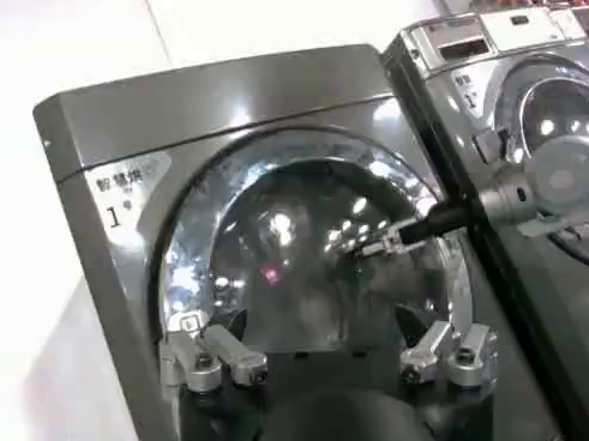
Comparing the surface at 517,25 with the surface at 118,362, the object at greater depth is the surface at 517,25.
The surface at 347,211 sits 0.723m from the camera.
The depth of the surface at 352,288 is 0.687m.
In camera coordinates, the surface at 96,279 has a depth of 0.578m.
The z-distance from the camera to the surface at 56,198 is 1.314m.
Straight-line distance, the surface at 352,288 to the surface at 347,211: 0.139m.
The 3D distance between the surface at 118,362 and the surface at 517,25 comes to 1.175m.
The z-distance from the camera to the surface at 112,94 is 0.631m.
